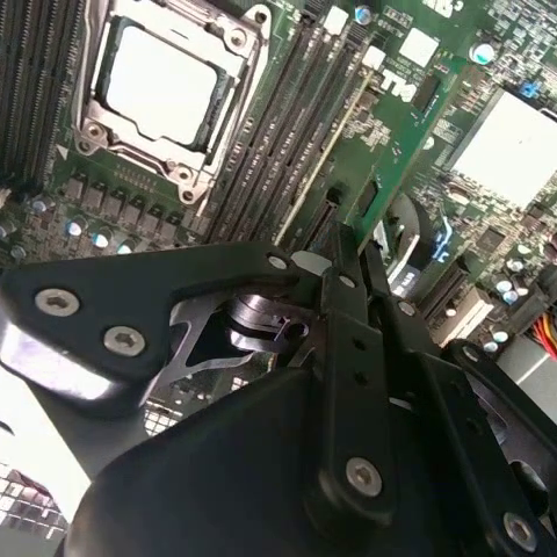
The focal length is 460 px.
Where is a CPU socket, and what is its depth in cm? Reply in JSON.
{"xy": [170, 87], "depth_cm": 20.8}
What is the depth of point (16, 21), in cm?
20.0
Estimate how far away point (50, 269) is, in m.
0.079
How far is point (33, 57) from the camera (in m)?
0.208
